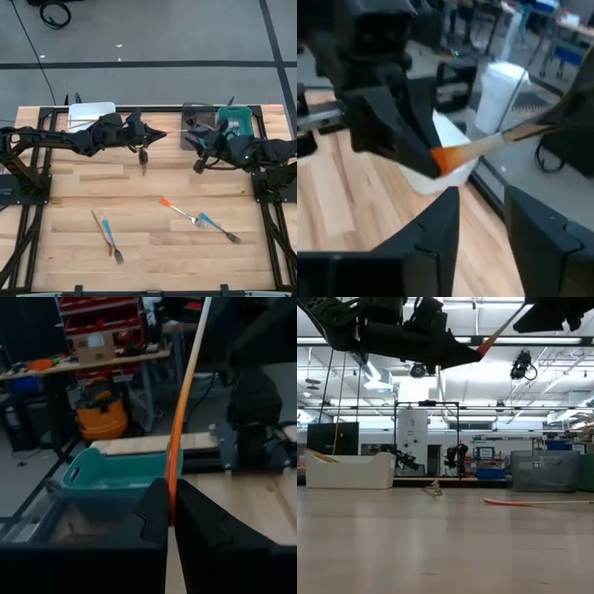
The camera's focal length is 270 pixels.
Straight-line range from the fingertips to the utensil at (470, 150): 5.5 centimetres.
